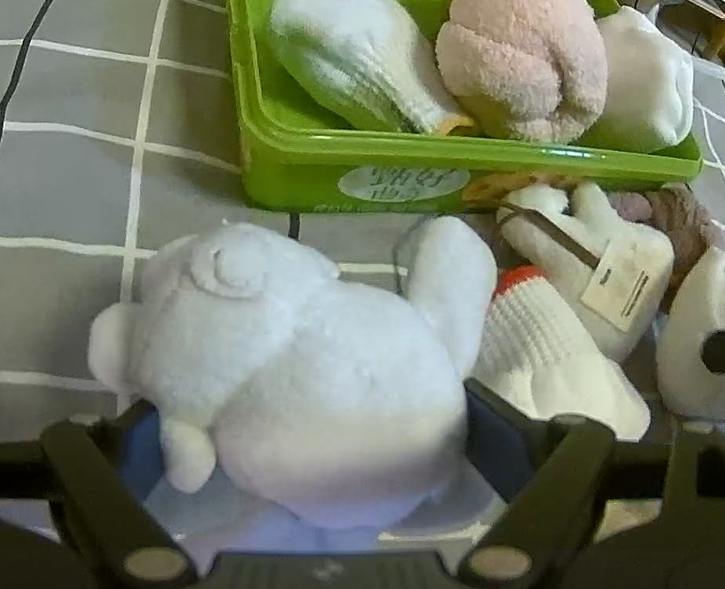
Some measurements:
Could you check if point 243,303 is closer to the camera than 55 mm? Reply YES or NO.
NO
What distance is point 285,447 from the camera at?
115 mm.
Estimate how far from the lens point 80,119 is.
It's about 237 mm away.
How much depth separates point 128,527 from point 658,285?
Point 658,285 sits 194 mm further back.
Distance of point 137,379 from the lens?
I'd estimate 121 mm.
